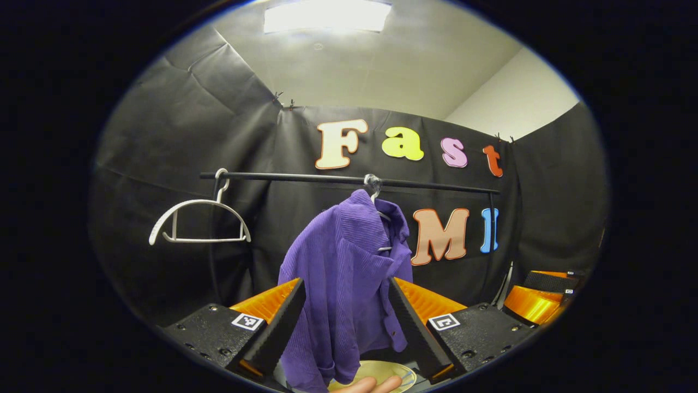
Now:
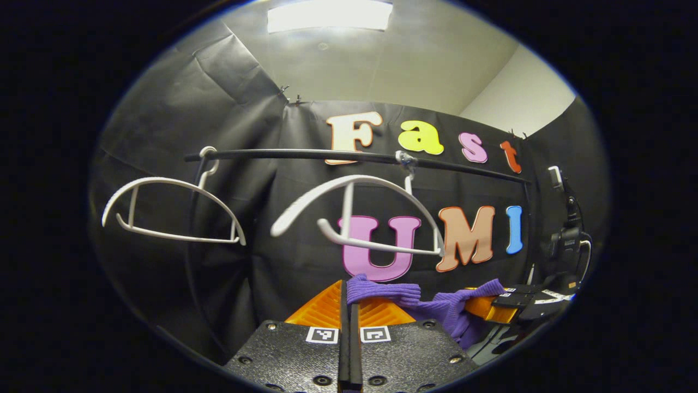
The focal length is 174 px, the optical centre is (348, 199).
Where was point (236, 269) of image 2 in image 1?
[239, 261]
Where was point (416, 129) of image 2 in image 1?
[400, 135]
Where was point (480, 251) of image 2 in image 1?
[453, 249]
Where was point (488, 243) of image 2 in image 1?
[462, 242]
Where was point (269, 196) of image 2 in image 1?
[266, 196]
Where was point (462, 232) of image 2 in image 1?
[435, 232]
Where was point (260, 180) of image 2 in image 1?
[259, 184]
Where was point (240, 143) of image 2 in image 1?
[241, 153]
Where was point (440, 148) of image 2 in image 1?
[421, 154]
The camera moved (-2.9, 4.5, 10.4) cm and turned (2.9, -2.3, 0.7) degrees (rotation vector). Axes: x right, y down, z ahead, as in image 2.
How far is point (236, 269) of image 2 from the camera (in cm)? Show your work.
Same point in image 1: (239, 261)
Lens distortion: too large to triangulate
Depth by eye ~ 45.0 cm
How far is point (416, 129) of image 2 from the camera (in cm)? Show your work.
Same point in image 1: (400, 135)
Lens distortion: too large to triangulate
Depth by eye ~ 75.0 cm
